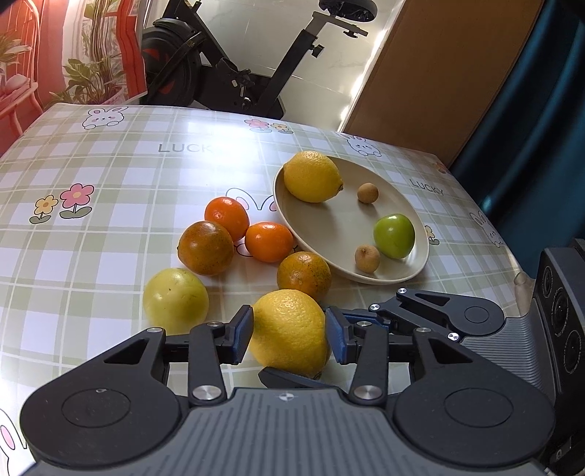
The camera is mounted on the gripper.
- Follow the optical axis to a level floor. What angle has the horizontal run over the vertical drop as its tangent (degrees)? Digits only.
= 45
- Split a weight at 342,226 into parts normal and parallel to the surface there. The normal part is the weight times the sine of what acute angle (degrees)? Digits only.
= 89
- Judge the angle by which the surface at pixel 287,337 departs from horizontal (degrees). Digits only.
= 37
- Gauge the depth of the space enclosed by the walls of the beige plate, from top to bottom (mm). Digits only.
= 23
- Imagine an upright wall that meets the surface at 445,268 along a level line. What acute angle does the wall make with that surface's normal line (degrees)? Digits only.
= 0
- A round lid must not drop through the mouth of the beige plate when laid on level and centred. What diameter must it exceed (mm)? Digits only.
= 181
